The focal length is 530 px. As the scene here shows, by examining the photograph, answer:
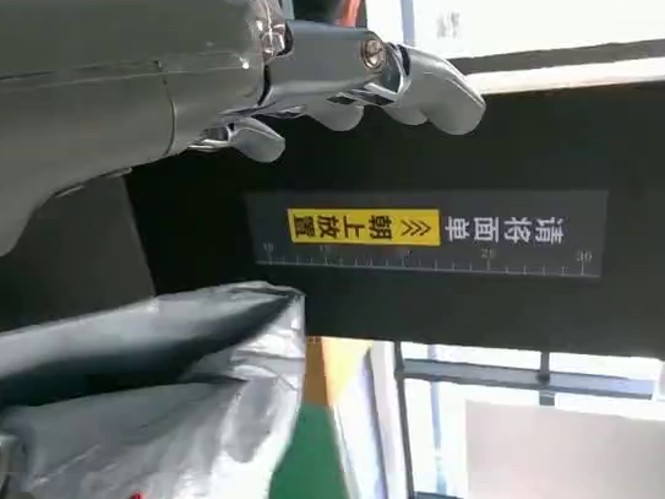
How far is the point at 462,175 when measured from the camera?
24.2 cm

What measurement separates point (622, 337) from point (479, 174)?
0.103 meters

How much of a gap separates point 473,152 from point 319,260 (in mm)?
102

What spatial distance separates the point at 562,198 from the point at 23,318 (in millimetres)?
256

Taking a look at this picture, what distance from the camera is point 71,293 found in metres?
0.282

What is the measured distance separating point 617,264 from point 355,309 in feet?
0.439

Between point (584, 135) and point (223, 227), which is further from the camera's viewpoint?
point (223, 227)

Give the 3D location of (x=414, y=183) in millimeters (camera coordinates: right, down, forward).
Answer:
(40, -32, 252)

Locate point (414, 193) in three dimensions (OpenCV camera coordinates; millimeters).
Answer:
(40, -27, 254)

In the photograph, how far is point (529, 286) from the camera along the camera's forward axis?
0.249m

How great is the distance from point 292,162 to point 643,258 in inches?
6.78

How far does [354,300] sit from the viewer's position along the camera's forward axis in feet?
0.953

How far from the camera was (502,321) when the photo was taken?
261 millimetres

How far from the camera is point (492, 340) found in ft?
0.875

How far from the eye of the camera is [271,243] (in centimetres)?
29.7

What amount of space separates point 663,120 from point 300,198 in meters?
0.169

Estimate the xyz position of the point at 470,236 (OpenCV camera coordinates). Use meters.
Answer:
(0.067, -0.006, 0.251)

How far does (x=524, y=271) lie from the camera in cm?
24.7

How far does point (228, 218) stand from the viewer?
0.302 m
